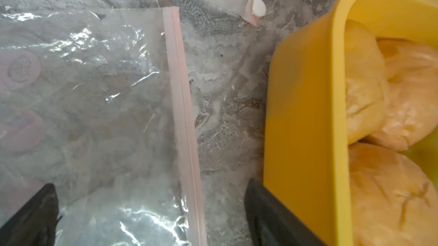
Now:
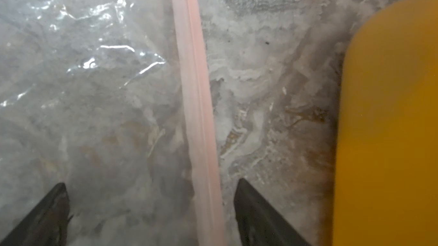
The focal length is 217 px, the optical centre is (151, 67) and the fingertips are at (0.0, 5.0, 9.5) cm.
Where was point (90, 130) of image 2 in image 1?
[104, 115]
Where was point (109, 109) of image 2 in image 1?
[117, 101]
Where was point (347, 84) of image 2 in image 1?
[270, 81]
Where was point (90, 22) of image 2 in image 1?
[108, 44]
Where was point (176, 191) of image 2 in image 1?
[163, 155]
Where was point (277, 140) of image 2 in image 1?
[229, 120]
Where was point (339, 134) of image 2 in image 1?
[266, 116]
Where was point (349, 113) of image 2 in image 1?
[270, 100]
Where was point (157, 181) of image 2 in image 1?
[150, 148]
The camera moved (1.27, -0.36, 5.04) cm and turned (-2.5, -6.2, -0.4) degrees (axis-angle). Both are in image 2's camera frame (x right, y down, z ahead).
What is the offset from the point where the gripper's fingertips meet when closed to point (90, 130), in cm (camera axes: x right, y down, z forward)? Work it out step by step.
Match in image 1: (104, 115)
Lens distortion: small
With the camera's turn undone = (104, 115) rotated by (2.5, 6.2, 0.4) degrees = (128, 104)
Disparity in x = 128 - 90 = 38 px
Pixels from centre = 128 - 151 = -23 px
Depth = (focal length * move right - pixels from centre * move ahead) / disparity = (217 * 1.27 - (-23) * 5.04) / 38 = (275.59 - (-115.92)) / 38 = 391.51 / 38 = 10.3 cm
Right of the camera: about -2.9 cm
Down from the camera: about 2.8 cm
Offset = (right, down, depth) - fingertips = (-2.9, 2.8, 10.3) - (0.0, 5.0, 9.5) = (-2.9, -2.2, 0.8) cm
Between the fingers? no
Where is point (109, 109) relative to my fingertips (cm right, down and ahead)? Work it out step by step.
Match in image 1: (117, 101)
Lens distortion: small
With the camera's turn undone = (117, 101) rotated by (2.5, 6.2, 0.4) degrees = (141, 91)
Disparity in x = 141 - 109 = 32 px
Pixels from centre = 141 - 151 = -10 px
Depth = (focal length * move right - pixels from centre * move ahead) / disparity = (217 * 1.27 - (-10) * 5.04) / 32 = (275.59 - (-50.4)) / 32 = 325.99 / 32 = 10.2 cm
Right of the camera = (x - centre x) * depth / focal length = (109 - 151) * 10.2 / 217 = -2.0 cm
Down from the camera = (y - centre y) * depth / focal length = (109 - 67) * 10.2 / 217 = 2.0 cm
Offset = (right, down, depth) - fingertips = (-2.0, 2.0, 10.2) - (0.0, 5.0, 9.5) = (-2.0, -3.0, 0.7) cm
Between the fingers? no
